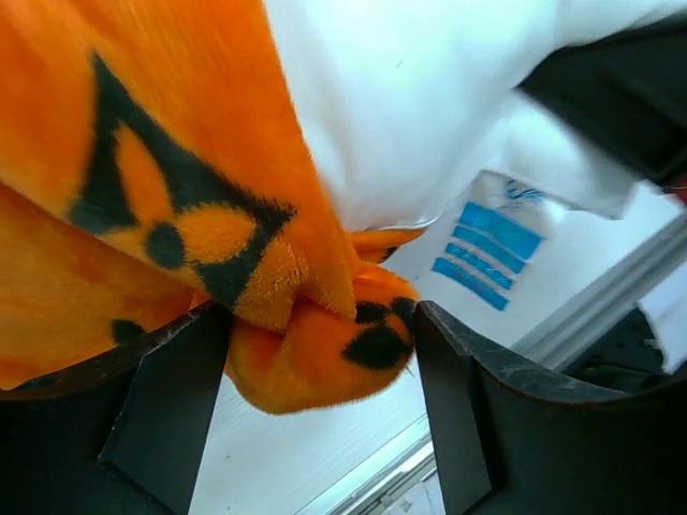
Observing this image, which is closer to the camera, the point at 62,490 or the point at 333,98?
the point at 62,490

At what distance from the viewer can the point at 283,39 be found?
12.9cm

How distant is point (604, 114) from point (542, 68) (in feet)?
0.109

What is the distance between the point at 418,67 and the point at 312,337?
9.9 cm

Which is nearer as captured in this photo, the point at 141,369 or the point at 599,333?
the point at 141,369

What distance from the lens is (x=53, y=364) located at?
0.136 metres

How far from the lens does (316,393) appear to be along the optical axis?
0.123m

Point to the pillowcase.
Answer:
(161, 129)

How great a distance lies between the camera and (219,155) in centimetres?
10.3

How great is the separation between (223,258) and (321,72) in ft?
0.225

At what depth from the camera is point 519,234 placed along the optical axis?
0.223 meters

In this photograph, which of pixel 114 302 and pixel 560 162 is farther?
pixel 560 162

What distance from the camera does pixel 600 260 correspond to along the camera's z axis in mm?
439

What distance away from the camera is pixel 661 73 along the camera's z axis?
0.548ft

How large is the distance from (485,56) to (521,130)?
1.90 inches

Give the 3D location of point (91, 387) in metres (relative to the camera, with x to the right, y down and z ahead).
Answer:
(-0.043, 0.022, 0.070)

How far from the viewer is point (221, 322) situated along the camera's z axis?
138 millimetres

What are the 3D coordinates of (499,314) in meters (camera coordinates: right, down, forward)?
(0.150, 0.054, 0.395)
